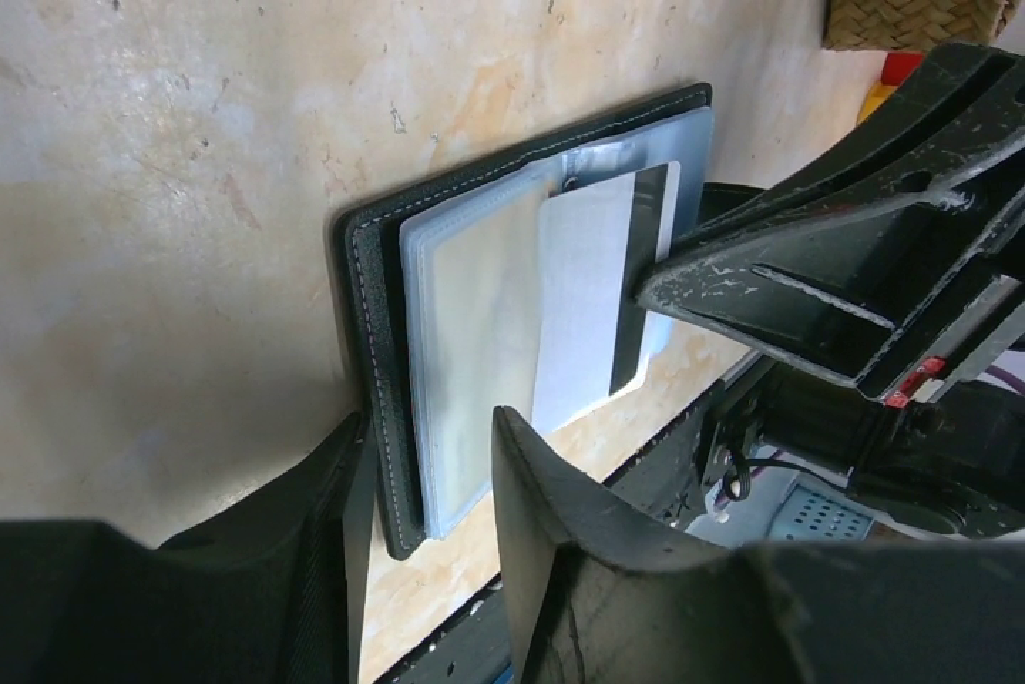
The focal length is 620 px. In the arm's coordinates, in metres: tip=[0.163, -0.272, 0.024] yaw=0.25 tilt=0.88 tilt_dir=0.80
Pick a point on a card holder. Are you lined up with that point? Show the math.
Card holder: at (369, 224)
Going straight down, the gripper lands at: (423, 417)
Error right in the image: about -0.011 m
Error up in the image: about 0.049 m
Image right, in the arm's axes = (cos(yaw), sin(yaw)) = (cos(0.25), sin(0.25)) = (0.969, 0.247)
Image up, in the arm's axes = (-sin(yaw), cos(yaw)) = (-0.247, 0.969)
Move = error right * image right + error up * image up = -0.011 * (0.969, 0.247) + 0.049 * (-0.247, 0.969) = (-0.023, 0.045) m
Goal = tip + move = (0.163, -0.272) + (-0.023, 0.045) = (0.140, -0.227) m
Length of the move = sqrt((-0.023)^2 + 0.045^2) = 0.051 m
Lined up (within 0.02 m)? 0.051 >= 0.02, so no
